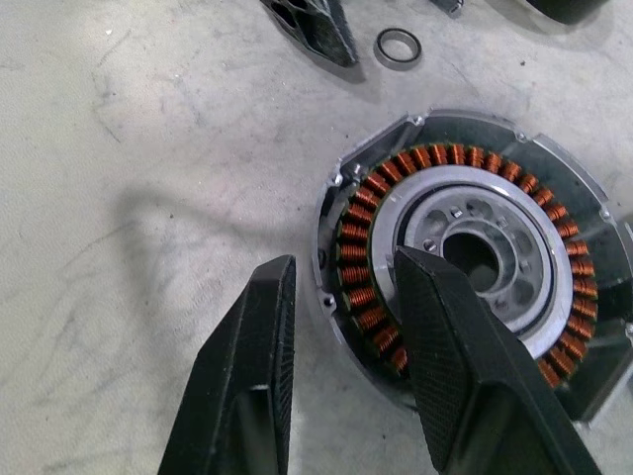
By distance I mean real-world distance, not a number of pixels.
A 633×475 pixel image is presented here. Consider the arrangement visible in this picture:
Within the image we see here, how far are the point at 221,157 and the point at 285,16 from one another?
0.220ft

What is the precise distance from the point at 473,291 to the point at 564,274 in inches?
2.29

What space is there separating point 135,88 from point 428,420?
0.463ft

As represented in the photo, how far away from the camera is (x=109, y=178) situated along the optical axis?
0.13 m

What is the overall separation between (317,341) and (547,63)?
6.21 inches

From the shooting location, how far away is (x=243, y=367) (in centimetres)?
6.1

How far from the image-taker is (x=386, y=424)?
0.359 ft

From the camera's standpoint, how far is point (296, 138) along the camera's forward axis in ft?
0.46

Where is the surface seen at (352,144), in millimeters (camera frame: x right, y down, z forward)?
(15, -34, 143)

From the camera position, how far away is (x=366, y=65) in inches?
6.17

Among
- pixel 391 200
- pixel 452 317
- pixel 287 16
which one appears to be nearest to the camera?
pixel 452 317

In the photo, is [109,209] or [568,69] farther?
[568,69]

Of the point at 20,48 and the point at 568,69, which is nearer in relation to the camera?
the point at 20,48

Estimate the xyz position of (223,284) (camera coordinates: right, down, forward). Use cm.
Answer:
(-2.7, 1.4, 12.0)

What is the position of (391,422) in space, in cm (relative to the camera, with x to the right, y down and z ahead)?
(2.3, 5.2, 11.0)

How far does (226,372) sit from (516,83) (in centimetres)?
16.7

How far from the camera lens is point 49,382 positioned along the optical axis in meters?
0.10

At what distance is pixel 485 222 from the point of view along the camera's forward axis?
0.12 metres

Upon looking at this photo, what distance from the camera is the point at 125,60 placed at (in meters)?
0.14

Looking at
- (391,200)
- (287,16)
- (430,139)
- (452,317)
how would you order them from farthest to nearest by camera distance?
(287,16) → (430,139) → (391,200) → (452,317)

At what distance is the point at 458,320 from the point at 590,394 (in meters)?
0.07

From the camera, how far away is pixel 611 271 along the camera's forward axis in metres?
0.11

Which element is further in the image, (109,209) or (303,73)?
(303,73)
